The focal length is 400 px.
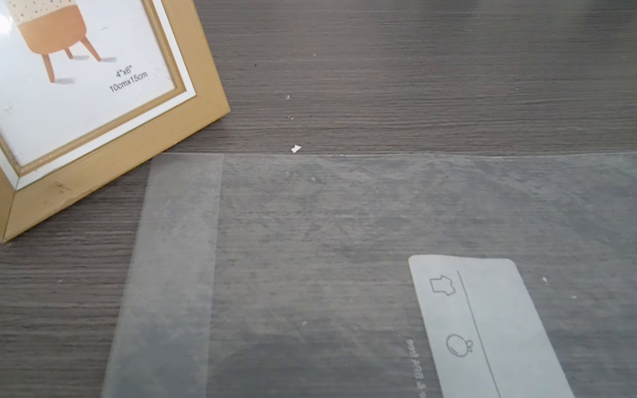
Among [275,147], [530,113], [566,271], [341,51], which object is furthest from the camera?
[341,51]

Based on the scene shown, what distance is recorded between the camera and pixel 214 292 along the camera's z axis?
0.550 feet

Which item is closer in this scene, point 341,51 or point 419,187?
point 419,187

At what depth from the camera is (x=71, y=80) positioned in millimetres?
187

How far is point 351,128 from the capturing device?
26.0cm

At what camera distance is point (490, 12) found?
0.399 meters

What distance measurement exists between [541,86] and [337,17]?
161 millimetres

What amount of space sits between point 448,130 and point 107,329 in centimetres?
22.1

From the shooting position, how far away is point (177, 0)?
212 mm

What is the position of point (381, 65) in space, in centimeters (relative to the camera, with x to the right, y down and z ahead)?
(4.2, -9.2, 31.5)

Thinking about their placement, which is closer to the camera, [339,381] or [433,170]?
[339,381]

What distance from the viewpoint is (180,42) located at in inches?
8.58

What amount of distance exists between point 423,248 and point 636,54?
282 mm

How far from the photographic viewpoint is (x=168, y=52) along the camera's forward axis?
21.6 cm

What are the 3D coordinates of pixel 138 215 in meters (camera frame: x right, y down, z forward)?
(-0.093, 0.008, 0.193)

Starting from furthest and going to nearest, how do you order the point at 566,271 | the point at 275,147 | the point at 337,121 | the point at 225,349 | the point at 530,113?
the point at 530,113, the point at 337,121, the point at 275,147, the point at 566,271, the point at 225,349

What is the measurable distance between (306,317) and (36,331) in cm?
11.2

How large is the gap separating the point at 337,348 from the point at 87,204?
144 millimetres

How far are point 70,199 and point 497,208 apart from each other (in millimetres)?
220

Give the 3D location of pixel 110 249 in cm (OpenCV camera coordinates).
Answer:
(-10.0, 2.3, 17.7)

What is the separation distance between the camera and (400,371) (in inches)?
6.45

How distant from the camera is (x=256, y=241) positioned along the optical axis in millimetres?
191
